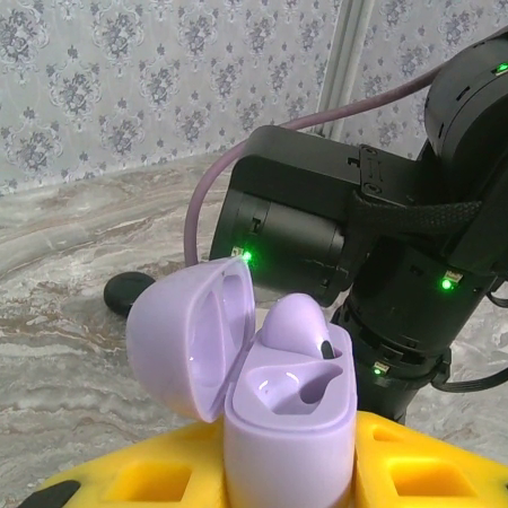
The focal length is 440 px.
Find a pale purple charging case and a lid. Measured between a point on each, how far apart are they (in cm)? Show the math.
Pale purple charging case: at (294, 443), depth ≈ 5.9 cm
Lid: at (191, 324), depth ≈ 6.2 cm
Gap in the image plane ≈ 2.1 cm
Depth gap = 6.2 − 5.9 = 0.3 cm
Straight-line distance = √(gap in the image plane² + depth gap²) = √(2.1² + 0.3²) = 2.1 cm
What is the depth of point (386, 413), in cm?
23.3
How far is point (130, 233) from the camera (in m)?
0.499
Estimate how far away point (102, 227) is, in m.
0.498
